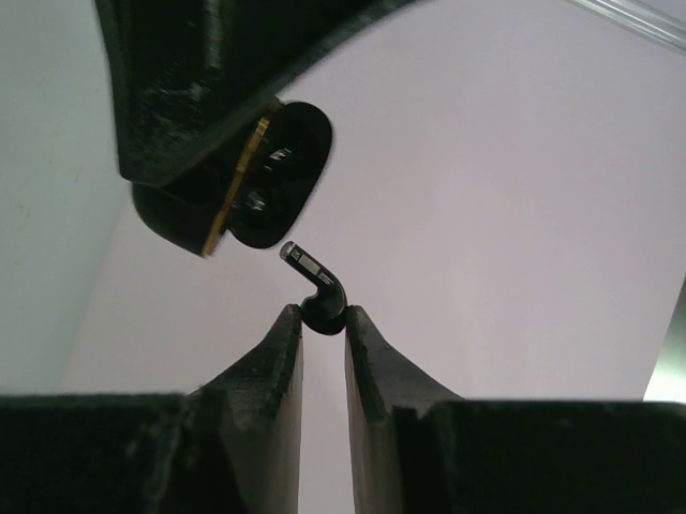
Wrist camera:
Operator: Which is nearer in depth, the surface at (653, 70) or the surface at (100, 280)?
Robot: The surface at (100, 280).
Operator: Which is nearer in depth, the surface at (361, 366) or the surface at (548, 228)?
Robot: The surface at (361, 366).
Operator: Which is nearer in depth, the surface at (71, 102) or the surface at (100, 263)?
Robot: The surface at (71, 102).
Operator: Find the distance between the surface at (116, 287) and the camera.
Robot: 26.9 inches, roughly.
